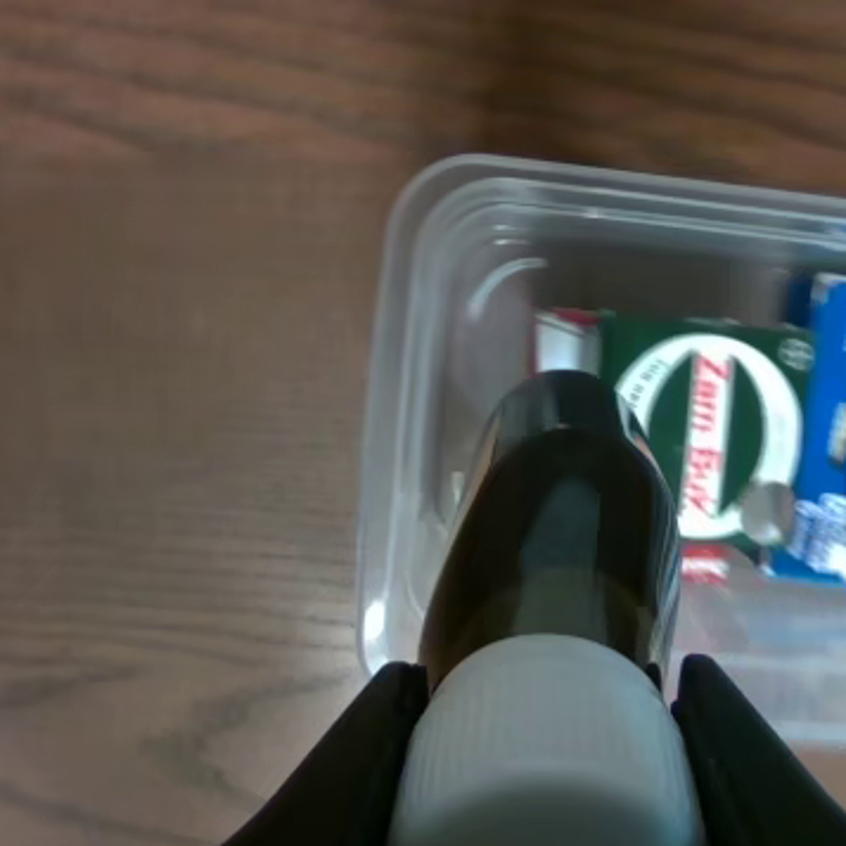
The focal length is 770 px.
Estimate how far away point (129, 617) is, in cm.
28.0
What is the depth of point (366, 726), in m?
0.075
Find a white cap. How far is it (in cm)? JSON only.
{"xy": [546, 759], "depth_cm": 6.8}
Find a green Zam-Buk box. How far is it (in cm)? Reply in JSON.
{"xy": [707, 377], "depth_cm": 20.9}
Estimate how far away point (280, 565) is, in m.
0.280
